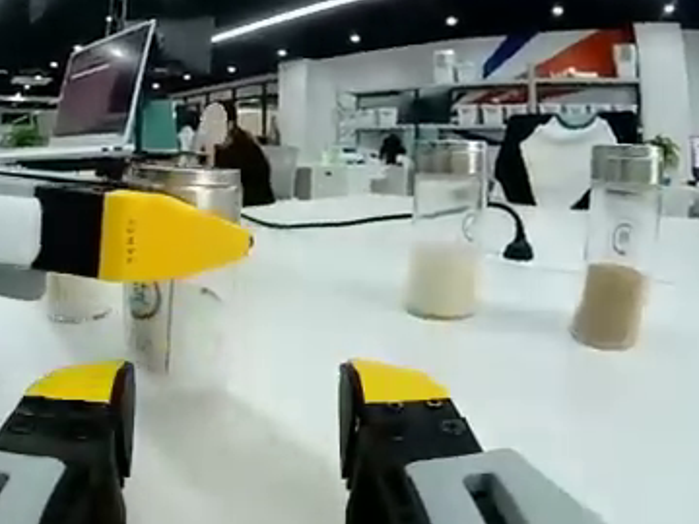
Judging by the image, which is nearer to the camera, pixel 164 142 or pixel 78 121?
pixel 78 121

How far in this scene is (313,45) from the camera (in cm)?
504.6

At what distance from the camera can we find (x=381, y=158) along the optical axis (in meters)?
5.51

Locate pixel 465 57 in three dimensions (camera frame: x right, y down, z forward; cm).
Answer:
(173.9, -265.2, 499.2)

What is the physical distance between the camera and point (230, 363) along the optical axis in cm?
21.0

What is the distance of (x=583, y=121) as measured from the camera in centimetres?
98.0

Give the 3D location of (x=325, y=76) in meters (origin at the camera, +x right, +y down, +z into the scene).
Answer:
(-0.262, -2.582, 5.349)

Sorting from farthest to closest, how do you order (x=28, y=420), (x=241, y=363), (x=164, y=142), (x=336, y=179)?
(x=336, y=179), (x=164, y=142), (x=241, y=363), (x=28, y=420)

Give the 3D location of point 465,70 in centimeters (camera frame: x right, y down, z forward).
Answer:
(164.7, -237.0, 484.1)

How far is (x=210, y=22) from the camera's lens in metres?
1.76

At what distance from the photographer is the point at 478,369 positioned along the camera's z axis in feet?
0.71

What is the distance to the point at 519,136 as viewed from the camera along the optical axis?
3.700 feet

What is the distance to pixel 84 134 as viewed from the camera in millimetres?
642

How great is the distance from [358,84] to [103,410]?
228.27 inches

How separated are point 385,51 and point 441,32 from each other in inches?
34.31

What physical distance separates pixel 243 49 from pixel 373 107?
6.577 feet

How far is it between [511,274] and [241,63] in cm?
571.9

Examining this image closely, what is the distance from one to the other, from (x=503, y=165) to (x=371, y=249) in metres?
0.83

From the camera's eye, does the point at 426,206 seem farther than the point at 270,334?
Yes

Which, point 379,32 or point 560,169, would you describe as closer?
point 560,169

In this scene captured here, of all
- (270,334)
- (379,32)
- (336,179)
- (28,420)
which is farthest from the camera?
(379,32)

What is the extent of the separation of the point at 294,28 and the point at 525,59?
3.17 meters

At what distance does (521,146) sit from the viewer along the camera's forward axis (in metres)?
1.12
